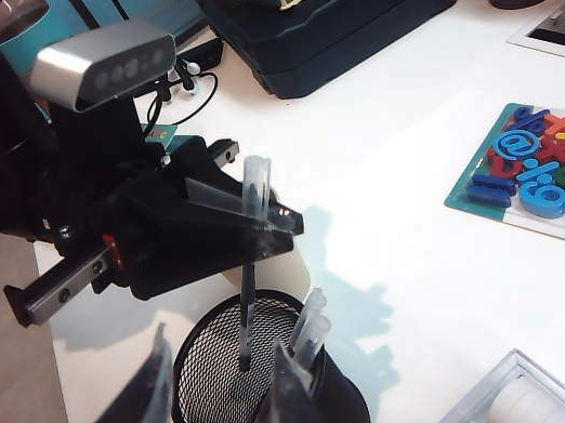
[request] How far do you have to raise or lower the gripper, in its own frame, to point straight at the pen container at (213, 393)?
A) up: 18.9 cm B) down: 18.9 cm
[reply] B
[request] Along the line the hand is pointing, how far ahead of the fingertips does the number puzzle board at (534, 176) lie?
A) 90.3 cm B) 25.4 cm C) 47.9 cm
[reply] B
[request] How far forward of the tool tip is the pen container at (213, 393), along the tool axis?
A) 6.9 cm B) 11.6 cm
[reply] B
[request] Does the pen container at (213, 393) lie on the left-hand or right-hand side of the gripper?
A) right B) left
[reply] B
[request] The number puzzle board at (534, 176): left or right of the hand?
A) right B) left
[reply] A
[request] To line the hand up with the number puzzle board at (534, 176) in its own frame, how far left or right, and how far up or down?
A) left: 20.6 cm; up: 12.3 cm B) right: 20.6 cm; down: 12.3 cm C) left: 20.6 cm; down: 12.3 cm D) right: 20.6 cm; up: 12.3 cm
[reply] B
